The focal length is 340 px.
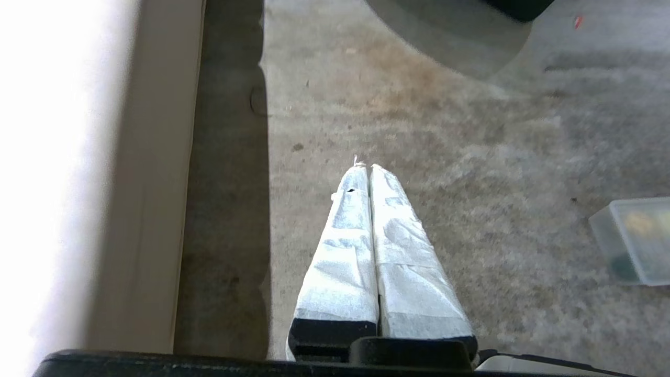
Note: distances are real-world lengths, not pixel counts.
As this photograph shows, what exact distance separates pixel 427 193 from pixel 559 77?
60.4 cm

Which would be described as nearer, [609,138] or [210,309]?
[210,309]

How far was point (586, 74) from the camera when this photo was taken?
3.348 ft

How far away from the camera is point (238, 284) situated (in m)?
0.676

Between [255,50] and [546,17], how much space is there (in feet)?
3.134

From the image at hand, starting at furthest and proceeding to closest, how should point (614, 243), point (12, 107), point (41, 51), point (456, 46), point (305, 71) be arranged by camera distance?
point (456, 46)
point (305, 71)
point (614, 243)
point (41, 51)
point (12, 107)

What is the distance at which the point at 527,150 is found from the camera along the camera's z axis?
88.3cm

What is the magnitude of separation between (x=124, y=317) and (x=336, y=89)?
0.737 meters

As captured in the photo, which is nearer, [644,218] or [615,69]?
[644,218]

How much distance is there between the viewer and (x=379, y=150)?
839 mm

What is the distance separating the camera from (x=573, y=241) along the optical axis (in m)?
0.790

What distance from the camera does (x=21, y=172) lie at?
0.274m

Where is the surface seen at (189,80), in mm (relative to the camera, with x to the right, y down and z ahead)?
(-261, -206, 605)

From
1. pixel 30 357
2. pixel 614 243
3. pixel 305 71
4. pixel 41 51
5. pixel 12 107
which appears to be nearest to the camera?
pixel 30 357

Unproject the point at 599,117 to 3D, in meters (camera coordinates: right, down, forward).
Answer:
(0.750, -0.222, 0.955)

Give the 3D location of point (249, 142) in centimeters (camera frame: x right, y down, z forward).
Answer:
(-20.5, -12.7, 81.1)

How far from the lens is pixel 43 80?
30.9 centimetres

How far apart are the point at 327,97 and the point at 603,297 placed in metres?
0.791

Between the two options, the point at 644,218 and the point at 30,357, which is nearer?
the point at 30,357

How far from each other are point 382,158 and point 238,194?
0.346 meters

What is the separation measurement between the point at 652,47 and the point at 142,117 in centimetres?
150.3

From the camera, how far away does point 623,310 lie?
0.736 metres

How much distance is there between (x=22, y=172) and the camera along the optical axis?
27.5cm
